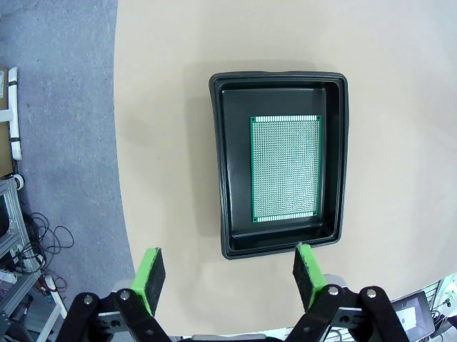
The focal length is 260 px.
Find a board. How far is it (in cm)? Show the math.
Pixel: (285, 168)
Edge pixels: (285, 115), (285, 219)
Size in the image = 219 - 115 = 104 px
Real size: about 12.0 cm
Depth = focal length * real size / size in the image = 260 * 12.0 / 104 = 30.0 cm
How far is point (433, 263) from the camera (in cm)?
36.8
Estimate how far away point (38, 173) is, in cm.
108.0
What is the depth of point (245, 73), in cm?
22.3
